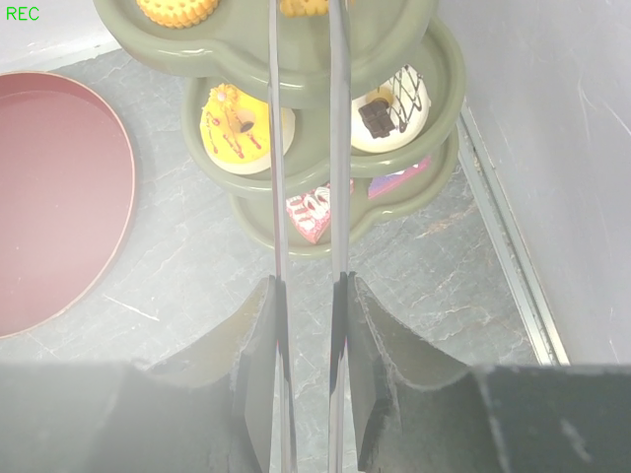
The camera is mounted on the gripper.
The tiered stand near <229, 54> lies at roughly eight inches from the camera.
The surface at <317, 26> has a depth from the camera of eight inches.
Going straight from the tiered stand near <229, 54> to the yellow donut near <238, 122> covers four inches.
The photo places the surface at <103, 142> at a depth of nineteen inches.
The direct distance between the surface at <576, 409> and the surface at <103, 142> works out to twenty-one inches.
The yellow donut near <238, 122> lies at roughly twelve inches from the camera.
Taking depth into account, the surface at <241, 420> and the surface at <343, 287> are three inches apart.
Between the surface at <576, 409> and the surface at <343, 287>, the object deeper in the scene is the surface at <343, 287>.
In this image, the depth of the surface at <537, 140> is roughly fifteen inches.
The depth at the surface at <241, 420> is three inches.
